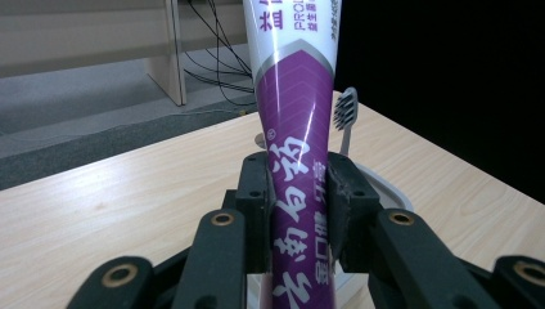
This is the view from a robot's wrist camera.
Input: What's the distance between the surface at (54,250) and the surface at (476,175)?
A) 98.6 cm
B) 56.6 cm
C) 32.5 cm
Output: B
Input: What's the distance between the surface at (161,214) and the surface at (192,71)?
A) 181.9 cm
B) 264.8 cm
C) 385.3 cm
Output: A
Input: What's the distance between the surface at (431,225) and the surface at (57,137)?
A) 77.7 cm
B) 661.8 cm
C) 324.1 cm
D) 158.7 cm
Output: D
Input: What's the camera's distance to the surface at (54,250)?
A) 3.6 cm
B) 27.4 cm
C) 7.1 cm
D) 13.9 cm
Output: B
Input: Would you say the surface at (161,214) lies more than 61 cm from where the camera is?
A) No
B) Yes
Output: A
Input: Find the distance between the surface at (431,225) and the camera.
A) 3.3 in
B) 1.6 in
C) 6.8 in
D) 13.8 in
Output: D
